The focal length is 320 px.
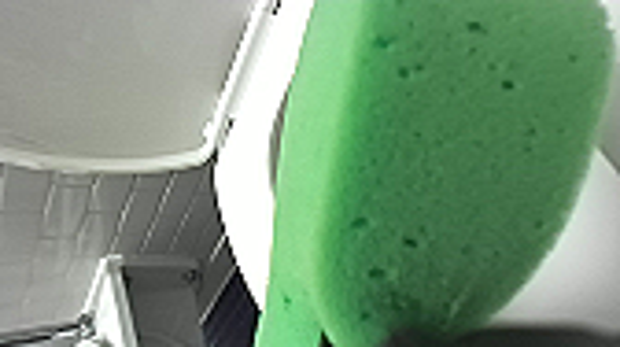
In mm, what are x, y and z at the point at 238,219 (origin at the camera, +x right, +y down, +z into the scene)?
(-73, 50, 374)

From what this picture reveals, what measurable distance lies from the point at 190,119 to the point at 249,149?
3.78 inches

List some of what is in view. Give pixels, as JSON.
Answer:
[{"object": "toilet", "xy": [241, 186]}, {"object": "sponge", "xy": [433, 167]}]

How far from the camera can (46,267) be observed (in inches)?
30.10

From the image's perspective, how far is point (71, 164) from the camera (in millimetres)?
367

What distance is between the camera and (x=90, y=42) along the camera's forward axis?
13.18 inches

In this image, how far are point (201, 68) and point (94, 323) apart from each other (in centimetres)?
81.3

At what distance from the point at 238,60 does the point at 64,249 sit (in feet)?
2.258

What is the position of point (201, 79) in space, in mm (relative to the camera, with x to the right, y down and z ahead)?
(-122, -119, 394)

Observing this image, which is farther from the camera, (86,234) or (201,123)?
(86,234)

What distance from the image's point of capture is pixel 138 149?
0.398m

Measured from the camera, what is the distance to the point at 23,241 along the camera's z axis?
701 mm

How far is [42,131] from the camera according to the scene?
349 millimetres

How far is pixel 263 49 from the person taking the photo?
0.376 meters

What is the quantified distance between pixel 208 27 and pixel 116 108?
0.468 feet

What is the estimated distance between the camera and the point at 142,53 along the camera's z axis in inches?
14.14
